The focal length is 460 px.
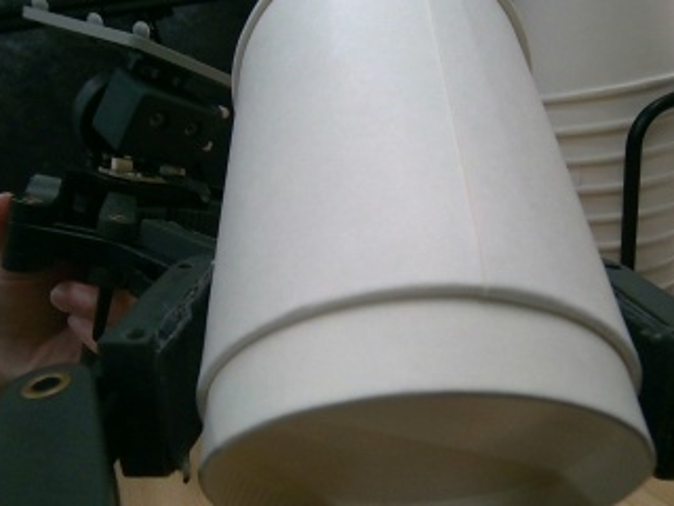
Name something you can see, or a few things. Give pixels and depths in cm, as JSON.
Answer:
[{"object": "cup", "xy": [411, 275], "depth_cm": 5.1}]

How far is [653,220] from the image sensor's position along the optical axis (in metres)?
0.22

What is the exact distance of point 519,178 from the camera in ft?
0.21

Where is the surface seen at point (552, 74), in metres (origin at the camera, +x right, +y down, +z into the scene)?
(0.102, -0.084, 0.211)

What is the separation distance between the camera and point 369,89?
6.9 cm

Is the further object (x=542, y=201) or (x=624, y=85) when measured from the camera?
(x=624, y=85)

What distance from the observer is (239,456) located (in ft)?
0.18

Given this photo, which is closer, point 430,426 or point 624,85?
point 430,426

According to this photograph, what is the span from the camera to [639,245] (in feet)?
0.72

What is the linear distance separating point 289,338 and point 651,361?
54mm

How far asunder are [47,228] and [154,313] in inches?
2.90

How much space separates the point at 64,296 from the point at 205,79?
0.10 meters

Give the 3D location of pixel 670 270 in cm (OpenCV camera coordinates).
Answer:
(17.3, 0.9, 22.9)

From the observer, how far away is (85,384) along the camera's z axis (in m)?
0.06

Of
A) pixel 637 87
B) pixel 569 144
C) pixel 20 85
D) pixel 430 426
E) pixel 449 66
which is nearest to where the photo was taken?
pixel 430 426

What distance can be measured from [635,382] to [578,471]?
15 mm

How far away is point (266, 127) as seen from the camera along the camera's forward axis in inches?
2.99

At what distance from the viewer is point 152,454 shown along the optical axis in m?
0.07
